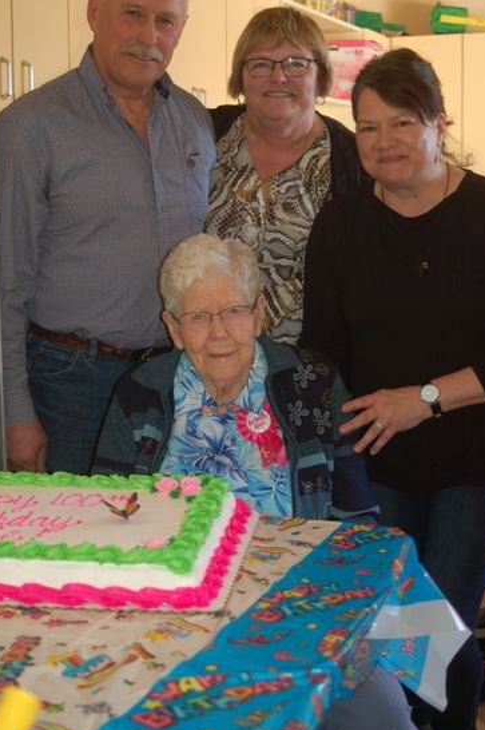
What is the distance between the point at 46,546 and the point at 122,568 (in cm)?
11

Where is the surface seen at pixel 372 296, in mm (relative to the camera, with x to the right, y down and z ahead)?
(250, -133, 2065)

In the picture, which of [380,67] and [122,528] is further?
[380,67]

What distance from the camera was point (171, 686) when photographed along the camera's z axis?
1.03m

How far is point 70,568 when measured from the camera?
4.16 feet

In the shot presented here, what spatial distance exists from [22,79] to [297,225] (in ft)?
4.34

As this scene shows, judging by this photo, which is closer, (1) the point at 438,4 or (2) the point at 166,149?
(2) the point at 166,149

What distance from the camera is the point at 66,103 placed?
7.48 feet

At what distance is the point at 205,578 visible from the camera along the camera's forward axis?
128 cm

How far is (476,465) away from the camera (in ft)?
6.59

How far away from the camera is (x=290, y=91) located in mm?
2381

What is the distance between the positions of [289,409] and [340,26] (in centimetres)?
458

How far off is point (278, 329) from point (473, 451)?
567mm

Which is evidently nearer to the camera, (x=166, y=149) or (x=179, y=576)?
(x=179, y=576)

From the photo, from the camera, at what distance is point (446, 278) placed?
200 cm

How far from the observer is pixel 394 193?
2085 millimetres

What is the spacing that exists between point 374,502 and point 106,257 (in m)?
0.77

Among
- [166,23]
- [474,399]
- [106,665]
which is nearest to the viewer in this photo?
[106,665]

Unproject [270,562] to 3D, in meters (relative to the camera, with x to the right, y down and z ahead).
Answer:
(0.04, 0.26, 1.41)

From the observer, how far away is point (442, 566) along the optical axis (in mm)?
2028

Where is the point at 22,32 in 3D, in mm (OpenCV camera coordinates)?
(-672, -1013, 3249)

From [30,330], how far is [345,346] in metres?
0.69

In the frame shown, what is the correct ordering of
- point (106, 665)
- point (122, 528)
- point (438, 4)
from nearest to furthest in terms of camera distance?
point (106, 665) → point (122, 528) → point (438, 4)
